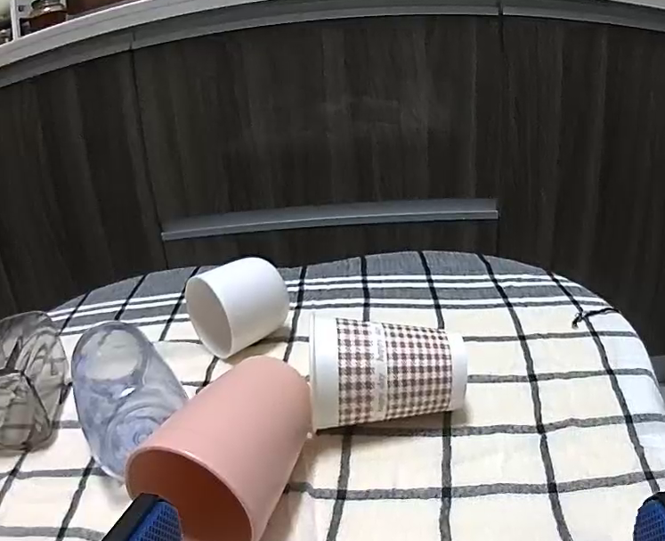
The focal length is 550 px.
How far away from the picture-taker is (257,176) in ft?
2.95

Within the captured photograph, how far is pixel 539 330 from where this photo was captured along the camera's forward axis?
1.356ft

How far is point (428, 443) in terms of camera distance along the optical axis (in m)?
0.31

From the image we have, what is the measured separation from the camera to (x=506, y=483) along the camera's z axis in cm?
27.4

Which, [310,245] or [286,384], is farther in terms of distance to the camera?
[310,245]

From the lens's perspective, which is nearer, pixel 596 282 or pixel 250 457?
pixel 250 457

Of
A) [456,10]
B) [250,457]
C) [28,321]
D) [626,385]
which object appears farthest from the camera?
[456,10]

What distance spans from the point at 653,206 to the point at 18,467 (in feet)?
3.20

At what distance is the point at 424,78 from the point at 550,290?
0.47 metres

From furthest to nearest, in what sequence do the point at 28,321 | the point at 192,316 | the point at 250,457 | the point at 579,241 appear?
the point at 579,241
the point at 192,316
the point at 28,321
the point at 250,457

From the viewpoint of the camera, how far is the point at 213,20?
79.0 centimetres

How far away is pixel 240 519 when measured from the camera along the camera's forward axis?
257 mm

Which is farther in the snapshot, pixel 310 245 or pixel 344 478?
pixel 310 245

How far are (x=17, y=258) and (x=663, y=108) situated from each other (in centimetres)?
122.7

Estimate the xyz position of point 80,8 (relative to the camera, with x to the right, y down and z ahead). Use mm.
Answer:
(-702, -725, 1271)

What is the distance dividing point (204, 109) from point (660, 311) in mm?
907

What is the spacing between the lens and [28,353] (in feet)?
1.14

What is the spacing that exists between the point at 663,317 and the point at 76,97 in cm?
116.0

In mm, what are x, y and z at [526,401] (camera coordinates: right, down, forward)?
(126, 85, 336)

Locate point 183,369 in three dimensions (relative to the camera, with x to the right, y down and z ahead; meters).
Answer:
(-0.118, 0.075, 0.418)

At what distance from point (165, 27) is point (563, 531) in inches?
33.90

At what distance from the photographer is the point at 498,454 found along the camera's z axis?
0.30m

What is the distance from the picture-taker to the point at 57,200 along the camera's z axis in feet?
3.07
